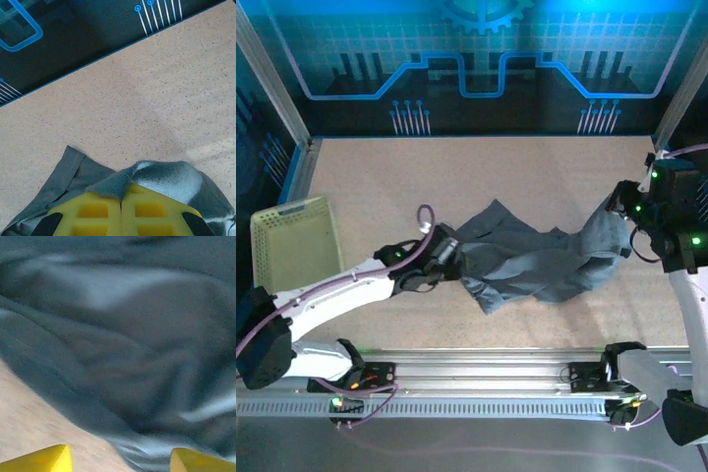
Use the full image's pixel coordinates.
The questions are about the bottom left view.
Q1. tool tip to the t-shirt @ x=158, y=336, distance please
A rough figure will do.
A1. 0.13 m

